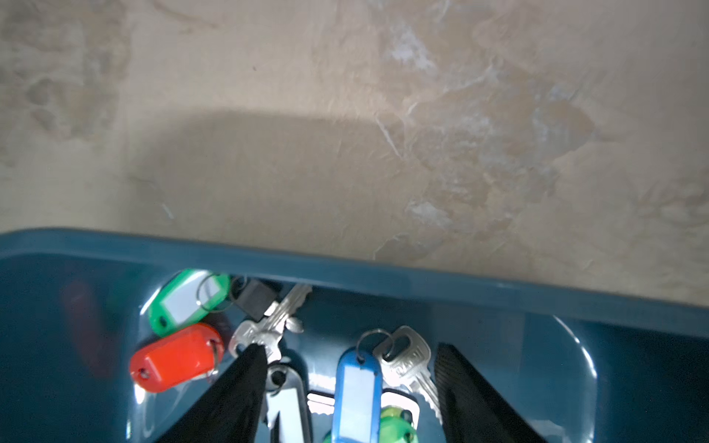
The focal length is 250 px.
**Question:** Find the depth of the spot at x=111, y=326. Tell me briefly.
**Answer:** That's 11.4 cm.

**Question:** what's the real distance the spot at x=111, y=326 to the spot at x=563, y=263
Tell me briefly.
**Answer:** Close to 21.1 cm.

**Question:** Camera distance of the spot at x=250, y=205? Tell me briefly.
**Answer:** About 12.4 cm.

**Question:** depth of the spot at x=424, y=384
Tell me briefly.
**Answer:** Roughly 11.8 cm.

**Question:** What is the depth value of the spot at x=563, y=263? Tell me briefly.
**Answer:** Estimated at 11.6 cm.

